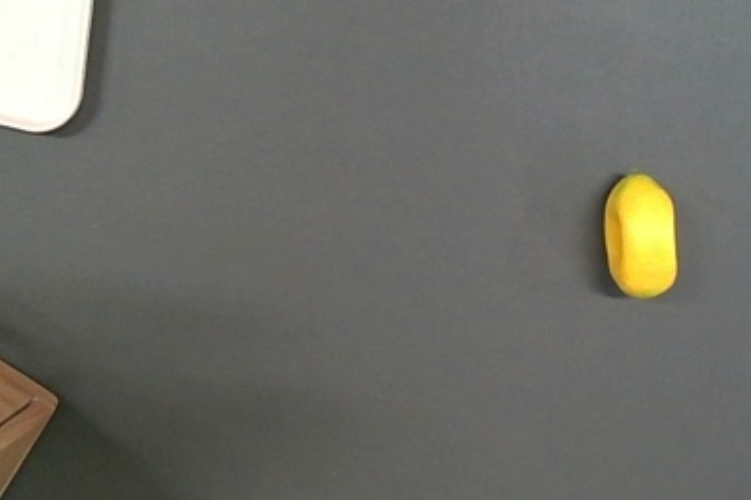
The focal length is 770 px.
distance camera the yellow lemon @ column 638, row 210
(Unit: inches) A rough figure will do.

about 20 inches

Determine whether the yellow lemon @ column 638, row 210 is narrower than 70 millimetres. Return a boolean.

true

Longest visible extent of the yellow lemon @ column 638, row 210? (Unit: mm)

about 83 millimetres

